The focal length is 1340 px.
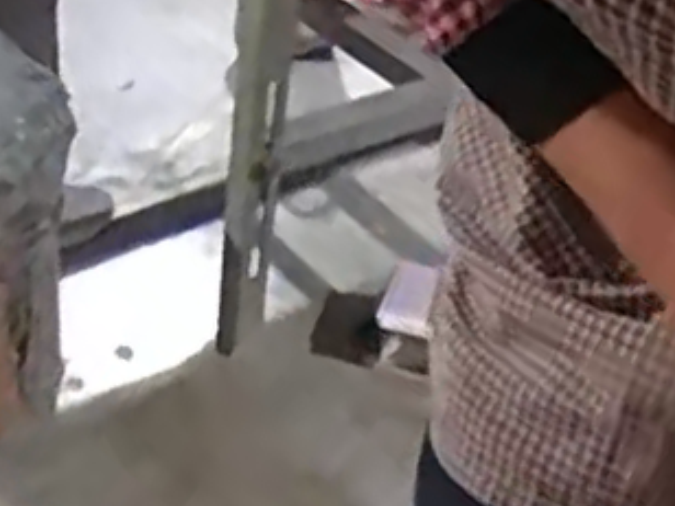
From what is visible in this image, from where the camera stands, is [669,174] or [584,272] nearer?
[669,174]

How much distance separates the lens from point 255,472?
1344mm

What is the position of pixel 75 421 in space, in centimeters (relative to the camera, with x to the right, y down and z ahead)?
(-27.3, 17.6, 138.3)

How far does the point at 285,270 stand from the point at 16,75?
15.64 inches

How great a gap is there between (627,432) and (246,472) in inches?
32.53

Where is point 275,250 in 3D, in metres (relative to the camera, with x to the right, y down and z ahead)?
(-0.069, -0.002, 1.458)

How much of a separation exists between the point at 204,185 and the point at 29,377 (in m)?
0.398

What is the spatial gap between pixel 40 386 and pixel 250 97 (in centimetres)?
39.0

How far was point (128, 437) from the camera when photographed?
4.464ft

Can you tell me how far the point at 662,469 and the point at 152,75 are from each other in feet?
4.695

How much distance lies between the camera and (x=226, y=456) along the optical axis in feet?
4.441

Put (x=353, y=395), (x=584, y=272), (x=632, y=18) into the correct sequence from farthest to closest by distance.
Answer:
(x=353, y=395)
(x=584, y=272)
(x=632, y=18)

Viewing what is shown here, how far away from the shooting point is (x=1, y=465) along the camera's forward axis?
131.3 centimetres

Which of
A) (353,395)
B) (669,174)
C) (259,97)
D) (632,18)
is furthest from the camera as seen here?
(353,395)

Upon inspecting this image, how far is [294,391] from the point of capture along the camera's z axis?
1.417m

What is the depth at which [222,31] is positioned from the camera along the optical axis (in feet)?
6.580

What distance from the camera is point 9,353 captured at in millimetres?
1316

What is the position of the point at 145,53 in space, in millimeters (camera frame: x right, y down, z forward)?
(-272, -283, 1875)

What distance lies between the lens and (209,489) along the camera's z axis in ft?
4.360

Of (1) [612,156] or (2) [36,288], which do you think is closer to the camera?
(1) [612,156]

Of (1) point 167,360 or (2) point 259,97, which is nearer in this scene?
(2) point 259,97

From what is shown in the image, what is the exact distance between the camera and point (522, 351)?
0.606m

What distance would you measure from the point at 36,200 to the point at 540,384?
2.339 ft
